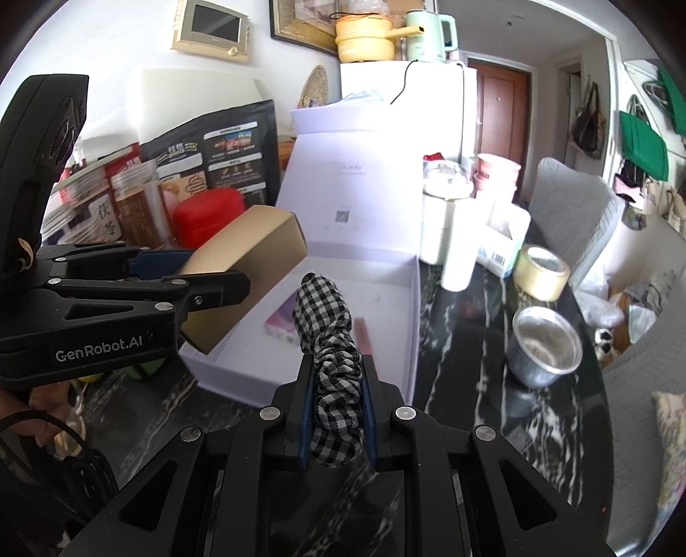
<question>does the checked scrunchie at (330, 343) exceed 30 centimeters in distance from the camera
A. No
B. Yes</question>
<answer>A. No</answer>
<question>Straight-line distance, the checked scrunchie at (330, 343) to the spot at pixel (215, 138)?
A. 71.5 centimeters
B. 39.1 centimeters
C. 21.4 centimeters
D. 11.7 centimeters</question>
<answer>B. 39.1 centimeters</answer>
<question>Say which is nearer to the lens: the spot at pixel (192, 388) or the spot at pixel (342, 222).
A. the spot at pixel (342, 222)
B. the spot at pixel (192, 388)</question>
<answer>B. the spot at pixel (192, 388)</answer>
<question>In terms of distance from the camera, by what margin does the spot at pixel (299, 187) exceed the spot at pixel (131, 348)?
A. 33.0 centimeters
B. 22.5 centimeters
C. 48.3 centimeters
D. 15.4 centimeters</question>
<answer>A. 33.0 centimeters</answer>
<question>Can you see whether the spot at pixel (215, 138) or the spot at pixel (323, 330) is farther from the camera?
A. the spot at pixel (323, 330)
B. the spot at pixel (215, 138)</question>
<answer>B. the spot at pixel (215, 138)</answer>
